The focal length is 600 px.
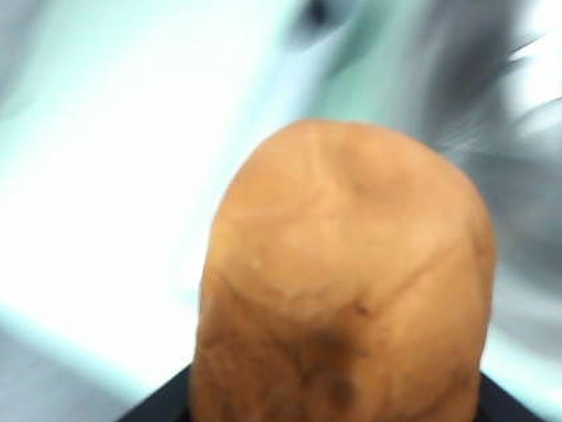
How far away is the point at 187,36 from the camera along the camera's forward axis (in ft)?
0.908

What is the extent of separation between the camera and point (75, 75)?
296mm

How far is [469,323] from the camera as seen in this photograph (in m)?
0.090

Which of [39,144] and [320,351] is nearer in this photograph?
[320,351]

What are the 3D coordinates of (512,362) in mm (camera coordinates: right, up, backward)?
(100, -66, -256)

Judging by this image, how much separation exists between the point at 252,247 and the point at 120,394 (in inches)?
12.20

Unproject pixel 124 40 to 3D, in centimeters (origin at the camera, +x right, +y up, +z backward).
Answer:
(-7.2, 7.9, -29.0)

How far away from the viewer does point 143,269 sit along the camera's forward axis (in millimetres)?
274

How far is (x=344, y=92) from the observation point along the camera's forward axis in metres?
0.243

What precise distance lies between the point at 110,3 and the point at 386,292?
254 mm

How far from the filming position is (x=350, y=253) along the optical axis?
0.088 m

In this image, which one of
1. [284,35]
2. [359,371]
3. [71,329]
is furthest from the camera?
[71,329]

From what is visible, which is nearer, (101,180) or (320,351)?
(320,351)

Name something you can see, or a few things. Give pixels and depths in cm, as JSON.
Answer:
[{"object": "potato", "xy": [340, 336], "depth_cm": 8.5}]

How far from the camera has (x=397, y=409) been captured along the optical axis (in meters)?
0.083

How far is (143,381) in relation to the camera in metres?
0.271

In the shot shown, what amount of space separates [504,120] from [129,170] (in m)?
0.164
